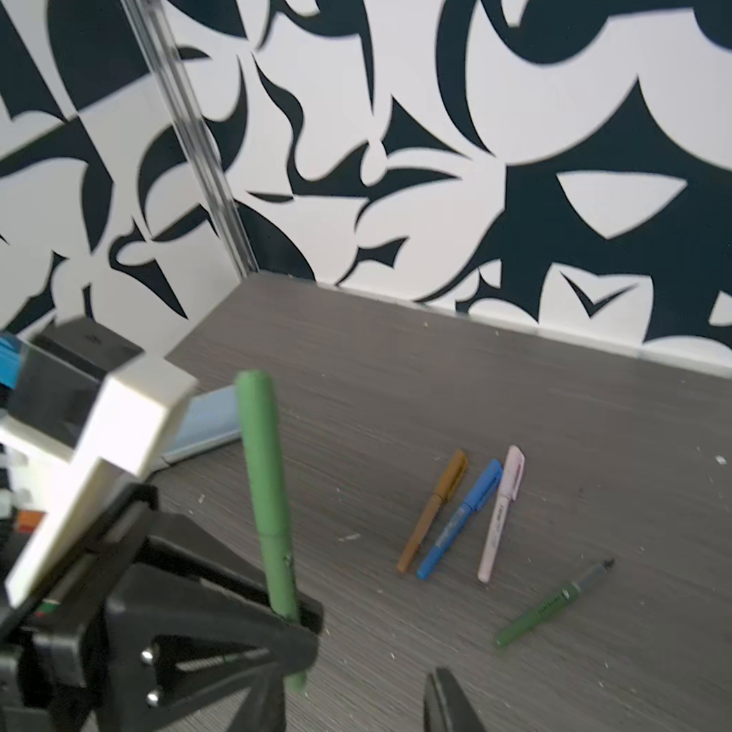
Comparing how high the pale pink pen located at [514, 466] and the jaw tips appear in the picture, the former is higher.
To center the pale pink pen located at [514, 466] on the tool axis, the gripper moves 150 mm right and 160 mm down.
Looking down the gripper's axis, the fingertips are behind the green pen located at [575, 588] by 231 mm.
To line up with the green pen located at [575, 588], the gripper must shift right.
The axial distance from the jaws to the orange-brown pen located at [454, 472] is 350 mm.
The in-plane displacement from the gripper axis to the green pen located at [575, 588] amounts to 175 mm right and 202 mm down.
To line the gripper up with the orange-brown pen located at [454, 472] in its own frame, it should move 91 mm right and 171 mm down.
